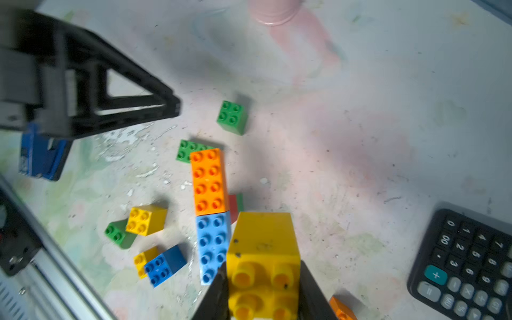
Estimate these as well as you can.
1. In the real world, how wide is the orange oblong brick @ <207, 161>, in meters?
0.035
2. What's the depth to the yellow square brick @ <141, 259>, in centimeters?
25.9
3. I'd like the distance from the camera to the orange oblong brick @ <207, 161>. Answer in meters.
0.192
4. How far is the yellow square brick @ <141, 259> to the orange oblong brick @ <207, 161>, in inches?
7.3
